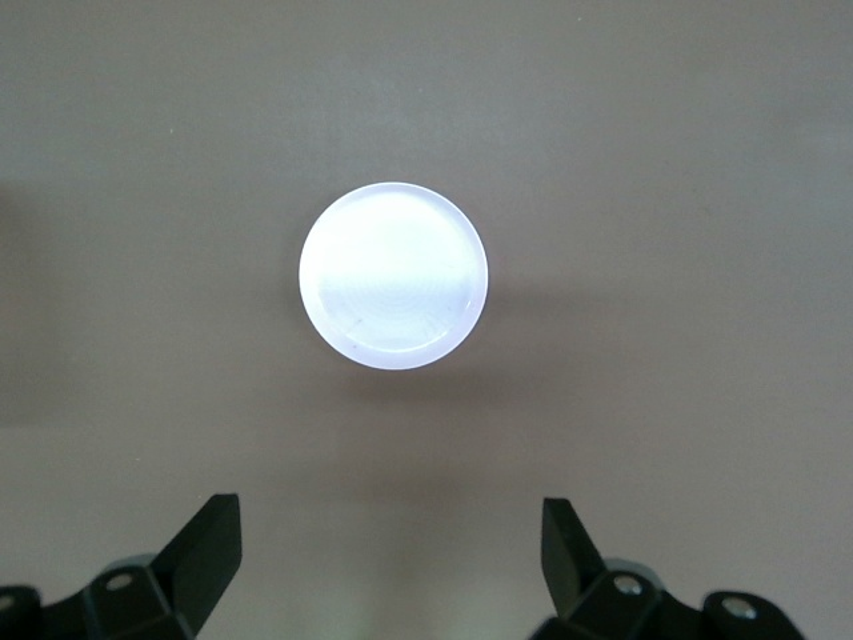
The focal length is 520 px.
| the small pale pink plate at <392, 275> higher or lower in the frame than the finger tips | Higher |
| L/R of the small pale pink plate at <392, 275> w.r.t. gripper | Left |
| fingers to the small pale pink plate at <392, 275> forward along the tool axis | 36 centimeters |
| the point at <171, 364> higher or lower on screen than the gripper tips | Higher |
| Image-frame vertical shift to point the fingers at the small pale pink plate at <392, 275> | Up |
